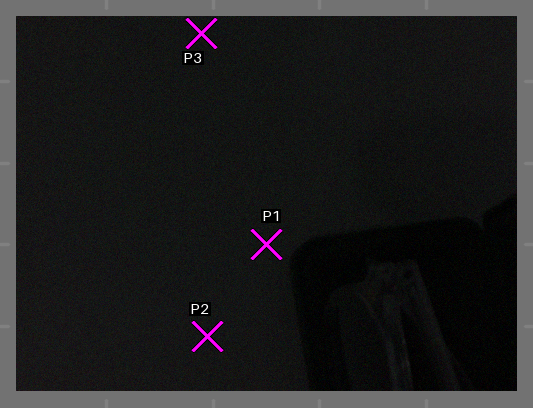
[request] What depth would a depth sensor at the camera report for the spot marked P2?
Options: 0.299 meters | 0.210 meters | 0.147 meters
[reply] 0.210 meters
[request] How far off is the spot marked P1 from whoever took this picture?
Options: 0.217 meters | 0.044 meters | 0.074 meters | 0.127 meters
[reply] 0.217 meters
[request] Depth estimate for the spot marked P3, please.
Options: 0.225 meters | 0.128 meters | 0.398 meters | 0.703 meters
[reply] 0.225 meters
